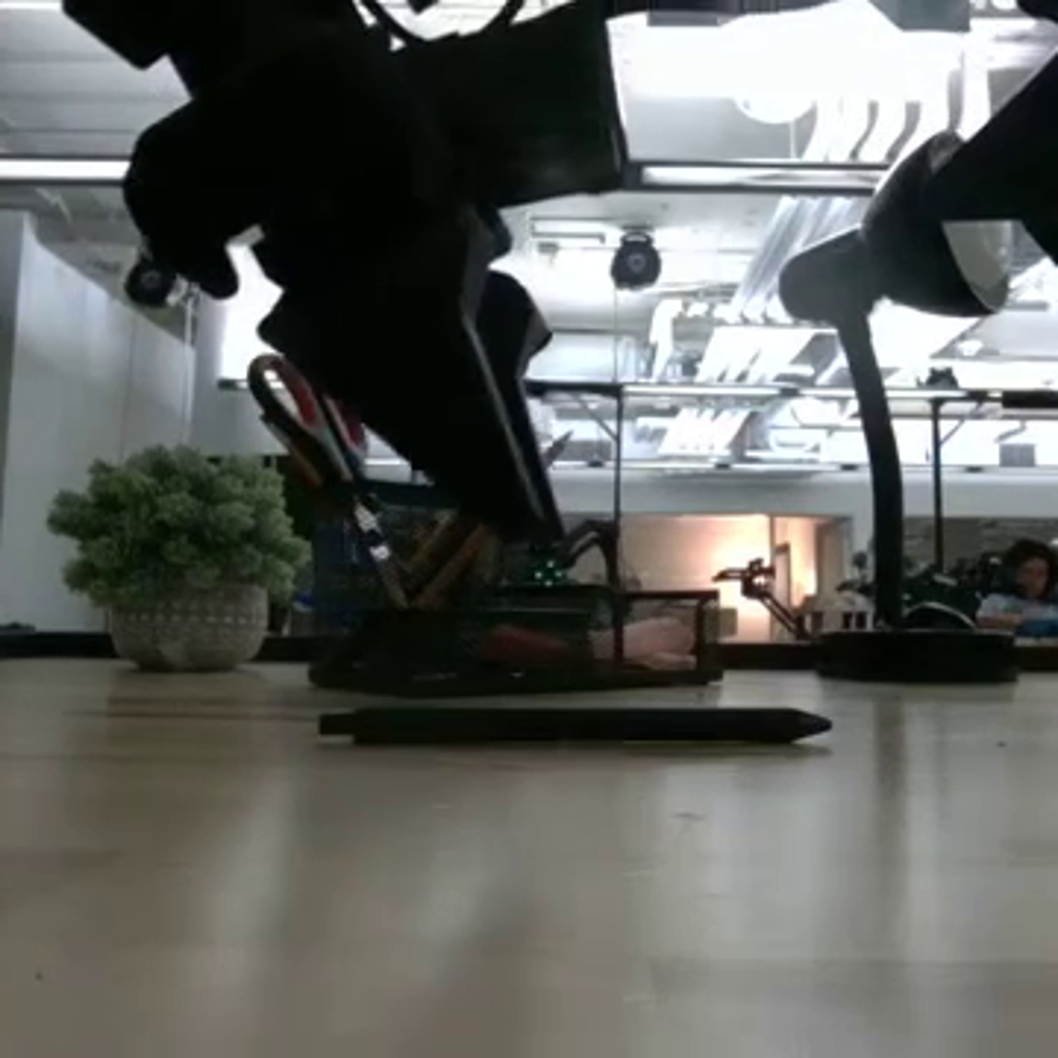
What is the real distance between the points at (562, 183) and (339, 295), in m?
0.10
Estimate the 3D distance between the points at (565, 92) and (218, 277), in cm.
10.5
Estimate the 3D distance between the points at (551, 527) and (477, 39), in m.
0.14
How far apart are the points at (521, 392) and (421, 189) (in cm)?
8.4
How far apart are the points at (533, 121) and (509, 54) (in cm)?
2.0
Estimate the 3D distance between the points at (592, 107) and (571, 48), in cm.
1.7
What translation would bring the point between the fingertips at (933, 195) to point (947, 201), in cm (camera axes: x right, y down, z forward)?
0.3, 0.4, -0.5
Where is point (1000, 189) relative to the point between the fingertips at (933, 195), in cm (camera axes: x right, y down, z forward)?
1.8, 0.1, -0.8
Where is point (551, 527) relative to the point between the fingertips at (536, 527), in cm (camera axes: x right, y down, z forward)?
0.4, 0.0, 2.0
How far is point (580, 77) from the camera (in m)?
0.25
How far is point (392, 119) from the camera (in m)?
0.19
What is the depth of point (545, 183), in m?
0.29
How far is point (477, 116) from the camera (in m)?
0.26
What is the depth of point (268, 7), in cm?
26.2
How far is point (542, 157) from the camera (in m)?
0.28
